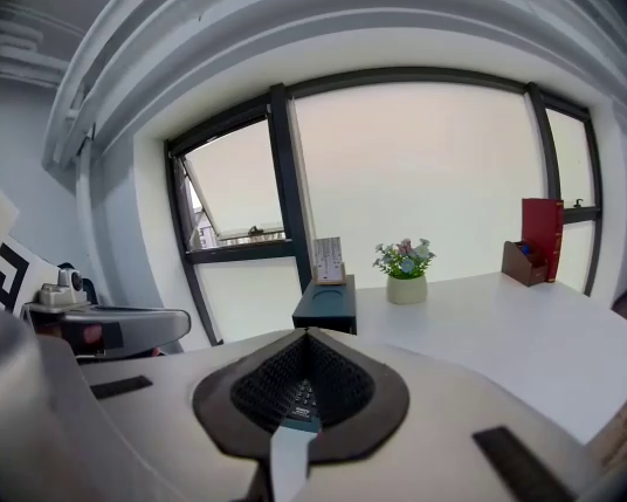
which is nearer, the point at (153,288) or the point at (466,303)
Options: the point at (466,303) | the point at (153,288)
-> the point at (466,303)
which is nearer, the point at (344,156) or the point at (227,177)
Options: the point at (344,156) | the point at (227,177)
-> the point at (344,156)
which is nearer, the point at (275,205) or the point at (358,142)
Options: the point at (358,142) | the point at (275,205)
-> the point at (358,142)
